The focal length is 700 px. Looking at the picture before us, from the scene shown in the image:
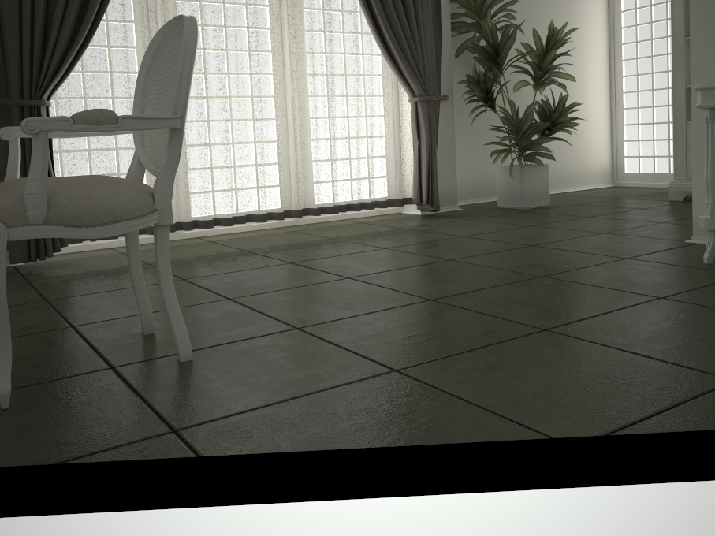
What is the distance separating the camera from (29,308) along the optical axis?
9.77 ft

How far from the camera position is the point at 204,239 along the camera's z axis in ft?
16.0

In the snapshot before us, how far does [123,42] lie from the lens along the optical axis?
4210mm

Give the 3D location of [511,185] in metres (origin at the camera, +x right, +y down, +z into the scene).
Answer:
(1.29, -0.69, 5.77)

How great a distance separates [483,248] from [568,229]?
855 millimetres

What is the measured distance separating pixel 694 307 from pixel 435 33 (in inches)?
142

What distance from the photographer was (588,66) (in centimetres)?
704

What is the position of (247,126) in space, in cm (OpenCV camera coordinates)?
(-77, -98, 479)

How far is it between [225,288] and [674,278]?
6.33 ft

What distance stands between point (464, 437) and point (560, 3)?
20.6 ft

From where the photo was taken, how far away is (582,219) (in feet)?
16.0

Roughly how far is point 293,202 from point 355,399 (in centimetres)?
339

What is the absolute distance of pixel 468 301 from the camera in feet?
8.79

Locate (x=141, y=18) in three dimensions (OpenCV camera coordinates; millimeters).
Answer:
(-1355, -1557, 4244)

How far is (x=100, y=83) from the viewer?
424cm

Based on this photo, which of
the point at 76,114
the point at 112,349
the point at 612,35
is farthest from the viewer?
the point at 612,35

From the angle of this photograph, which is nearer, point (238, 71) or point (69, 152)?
point (69, 152)

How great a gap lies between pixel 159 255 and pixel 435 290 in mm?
1230

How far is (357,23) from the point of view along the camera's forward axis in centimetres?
515

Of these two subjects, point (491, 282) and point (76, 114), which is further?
point (491, 282)

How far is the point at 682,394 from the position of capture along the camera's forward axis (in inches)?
65.5

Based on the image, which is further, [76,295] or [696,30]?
[696,30]

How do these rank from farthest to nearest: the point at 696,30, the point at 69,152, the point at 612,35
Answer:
1. the point at 612,35
2. the point at 69,152
3. the point at 696,30
